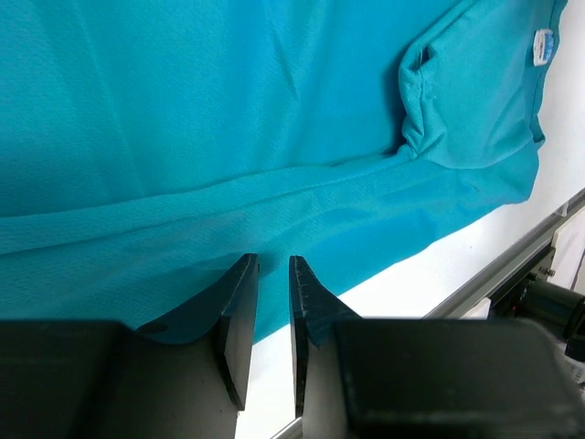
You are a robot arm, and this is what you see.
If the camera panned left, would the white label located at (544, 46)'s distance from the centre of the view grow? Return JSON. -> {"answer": "yes"}
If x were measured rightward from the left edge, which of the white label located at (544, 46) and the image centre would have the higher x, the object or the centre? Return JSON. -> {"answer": "the object"}
